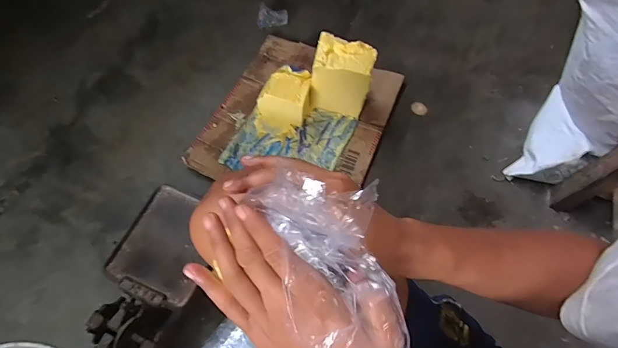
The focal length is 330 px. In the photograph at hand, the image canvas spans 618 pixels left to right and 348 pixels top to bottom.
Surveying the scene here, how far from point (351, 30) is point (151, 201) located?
83.0cm

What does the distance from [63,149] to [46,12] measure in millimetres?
558

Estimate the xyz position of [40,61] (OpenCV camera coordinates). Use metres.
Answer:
(-0.794, -0.332, 0.978)

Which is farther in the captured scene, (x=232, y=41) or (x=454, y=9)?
(x=454, y=9)

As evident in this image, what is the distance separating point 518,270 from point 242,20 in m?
1.092

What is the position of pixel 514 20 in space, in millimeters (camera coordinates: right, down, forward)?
(693, -516, 1115)

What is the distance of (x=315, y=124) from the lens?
0.884 meters

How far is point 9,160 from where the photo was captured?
0.804 m

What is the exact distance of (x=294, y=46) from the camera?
102.2 cm

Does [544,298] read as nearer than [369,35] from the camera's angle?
Yes

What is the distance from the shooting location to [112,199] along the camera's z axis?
784 mm

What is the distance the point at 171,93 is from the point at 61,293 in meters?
0.551

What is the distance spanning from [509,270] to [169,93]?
912mm

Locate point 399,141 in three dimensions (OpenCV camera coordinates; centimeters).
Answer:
(24.3, -8.9, 89.1)

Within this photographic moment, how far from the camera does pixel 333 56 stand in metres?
0.794

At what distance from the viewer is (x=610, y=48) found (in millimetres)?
589

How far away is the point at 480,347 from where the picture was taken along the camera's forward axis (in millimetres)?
407

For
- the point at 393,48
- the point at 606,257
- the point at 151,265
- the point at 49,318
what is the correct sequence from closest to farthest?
the point at 606,257 → the point at 151,265 → the point at 49,318 → the point at 393,48

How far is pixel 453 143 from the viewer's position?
88.4 cm

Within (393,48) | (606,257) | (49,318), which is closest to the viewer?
(606,257)

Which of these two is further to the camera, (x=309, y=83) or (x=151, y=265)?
(x=309, y=83)

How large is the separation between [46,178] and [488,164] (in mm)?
1104

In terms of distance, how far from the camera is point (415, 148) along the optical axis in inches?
34.41
